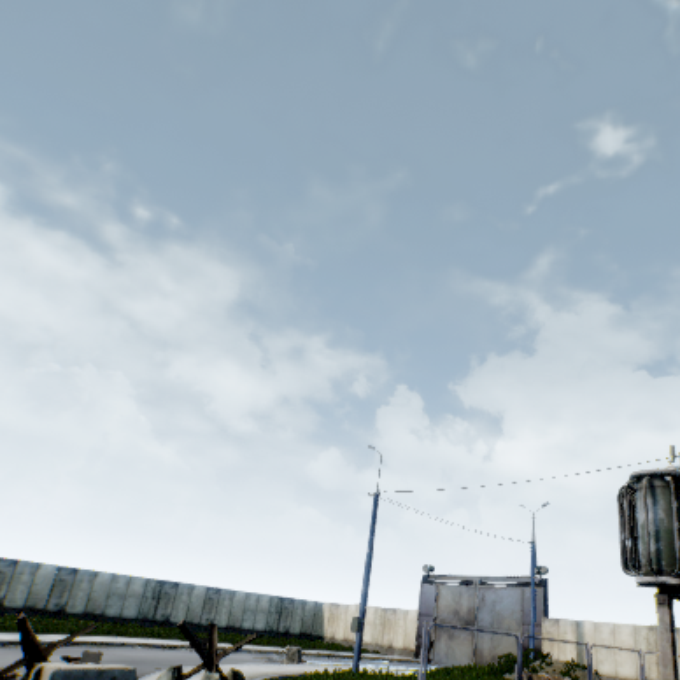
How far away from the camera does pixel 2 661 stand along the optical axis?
17.2 metres

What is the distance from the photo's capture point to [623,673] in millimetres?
28650

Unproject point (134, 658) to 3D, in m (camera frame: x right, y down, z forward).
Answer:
(-8.01, 12.76, 22.00)

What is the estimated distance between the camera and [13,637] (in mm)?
23224

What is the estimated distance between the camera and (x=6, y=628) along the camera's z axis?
88.0ft

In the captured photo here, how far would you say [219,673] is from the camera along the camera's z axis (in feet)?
45.3

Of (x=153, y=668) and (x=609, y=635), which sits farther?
(x=609, y=635)

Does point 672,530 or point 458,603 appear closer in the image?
point 672,530

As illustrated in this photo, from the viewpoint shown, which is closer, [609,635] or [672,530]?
[672,530]

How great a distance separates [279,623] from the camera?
47.2 metres

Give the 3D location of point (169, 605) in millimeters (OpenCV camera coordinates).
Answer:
(-12675, 20470, 42246)

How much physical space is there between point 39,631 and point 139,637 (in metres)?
5.72

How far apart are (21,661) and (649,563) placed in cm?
1481

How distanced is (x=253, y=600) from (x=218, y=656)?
1419 inches

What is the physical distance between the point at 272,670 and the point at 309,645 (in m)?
21.4

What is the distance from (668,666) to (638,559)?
3204 mm

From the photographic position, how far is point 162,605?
41961mm

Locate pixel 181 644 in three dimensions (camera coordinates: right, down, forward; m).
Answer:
(-8.24, 16.36, 29.30)

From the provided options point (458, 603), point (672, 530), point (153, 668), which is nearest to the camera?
point (672, 530)

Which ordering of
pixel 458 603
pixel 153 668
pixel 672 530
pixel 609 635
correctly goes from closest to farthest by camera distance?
pixel 672 530, pixel 153 668, pixel 609 635, pixel 458 603

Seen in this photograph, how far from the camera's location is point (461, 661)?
122 ft

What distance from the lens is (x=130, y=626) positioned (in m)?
34.3

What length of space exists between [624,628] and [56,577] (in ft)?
120
